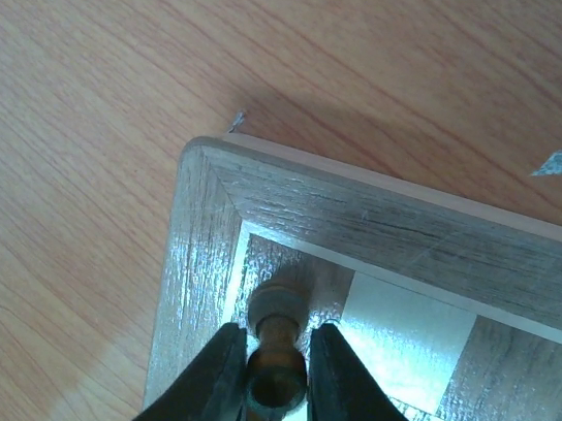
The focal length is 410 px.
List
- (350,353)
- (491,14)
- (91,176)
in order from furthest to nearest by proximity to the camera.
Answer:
(91,176)
(491,14)
(350,353)

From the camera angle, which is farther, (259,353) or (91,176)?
(91,176)

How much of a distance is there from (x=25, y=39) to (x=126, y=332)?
0.408ft

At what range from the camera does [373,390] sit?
63 millimetres

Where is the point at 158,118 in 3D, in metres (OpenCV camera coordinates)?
(-0.043, -0.033, 0.142)

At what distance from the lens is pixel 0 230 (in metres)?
0.183

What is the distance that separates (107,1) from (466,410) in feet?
0.548

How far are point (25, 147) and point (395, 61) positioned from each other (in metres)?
0.150

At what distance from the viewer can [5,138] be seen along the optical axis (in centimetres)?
16.9

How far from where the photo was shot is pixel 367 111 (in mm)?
118

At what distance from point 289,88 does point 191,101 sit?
0.035 meters

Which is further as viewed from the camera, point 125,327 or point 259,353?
point 125,327

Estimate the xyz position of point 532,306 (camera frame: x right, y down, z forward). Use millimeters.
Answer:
(56, 22, 90)

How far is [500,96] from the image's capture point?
0.105 metres

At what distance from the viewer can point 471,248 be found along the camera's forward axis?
92 millimetres

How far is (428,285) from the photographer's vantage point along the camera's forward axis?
0.097m

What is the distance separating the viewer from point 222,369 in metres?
0.070

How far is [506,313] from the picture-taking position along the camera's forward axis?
93mm

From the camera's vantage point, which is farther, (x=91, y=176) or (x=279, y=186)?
(x=91, y=176)

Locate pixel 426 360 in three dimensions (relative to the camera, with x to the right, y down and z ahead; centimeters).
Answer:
(3.6, 3.8, 10.2)

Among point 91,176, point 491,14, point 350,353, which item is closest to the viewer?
point 350,353

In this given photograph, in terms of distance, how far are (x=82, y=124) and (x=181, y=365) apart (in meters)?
0.097

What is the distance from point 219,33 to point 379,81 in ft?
0.175
